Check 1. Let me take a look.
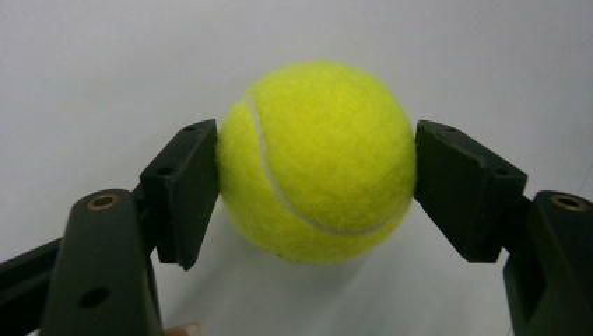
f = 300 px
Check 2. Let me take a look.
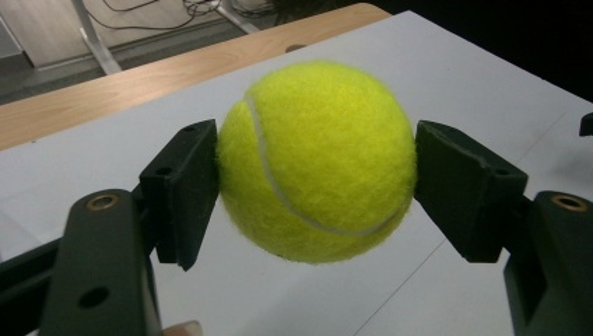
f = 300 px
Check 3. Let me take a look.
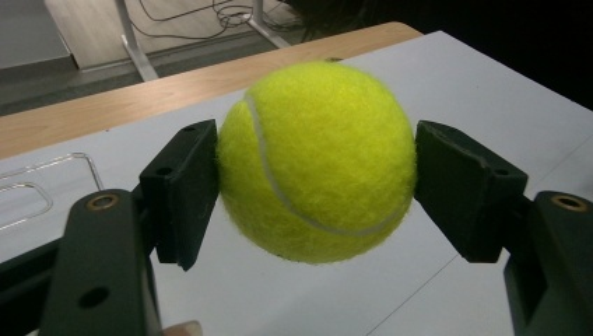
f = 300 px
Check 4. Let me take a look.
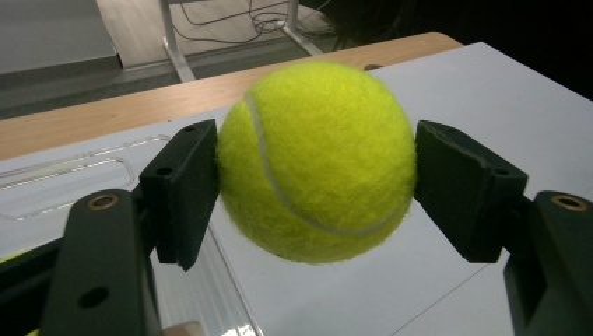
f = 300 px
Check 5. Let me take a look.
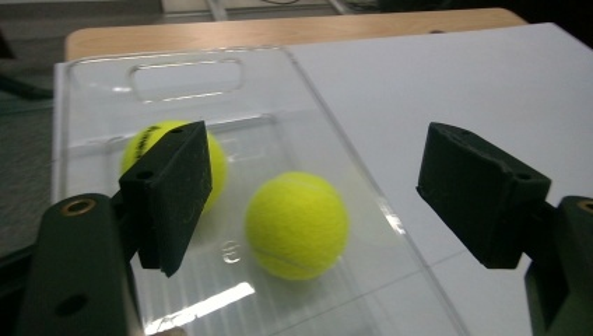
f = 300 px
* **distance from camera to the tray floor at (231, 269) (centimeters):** 20.1
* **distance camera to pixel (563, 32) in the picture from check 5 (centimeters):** 55.4
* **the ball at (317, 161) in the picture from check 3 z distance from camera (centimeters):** 8.8
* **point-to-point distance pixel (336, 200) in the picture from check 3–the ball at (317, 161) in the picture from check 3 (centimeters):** 1.3
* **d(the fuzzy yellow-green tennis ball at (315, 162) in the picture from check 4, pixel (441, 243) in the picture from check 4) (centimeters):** 23.5
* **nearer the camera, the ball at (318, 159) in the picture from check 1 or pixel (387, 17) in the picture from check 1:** ball at (318, 159) in the picture from check 1
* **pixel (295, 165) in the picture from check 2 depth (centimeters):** 8.8
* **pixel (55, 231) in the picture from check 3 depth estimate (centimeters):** 23.3
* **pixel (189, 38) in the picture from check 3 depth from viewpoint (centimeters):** 176.8
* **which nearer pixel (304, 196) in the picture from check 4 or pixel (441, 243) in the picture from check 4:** pixel (304, 196) in the picture from check 4
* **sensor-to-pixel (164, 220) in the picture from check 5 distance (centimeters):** 7.4
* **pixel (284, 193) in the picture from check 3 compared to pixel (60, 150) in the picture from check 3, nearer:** pixel (284, 193) in the picture from check 3
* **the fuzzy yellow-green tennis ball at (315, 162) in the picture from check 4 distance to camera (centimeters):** 8.8
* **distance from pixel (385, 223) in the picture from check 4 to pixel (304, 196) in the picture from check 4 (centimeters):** 3.0
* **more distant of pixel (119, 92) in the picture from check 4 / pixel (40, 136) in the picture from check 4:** pixel (119, 92) in the picture from check 4
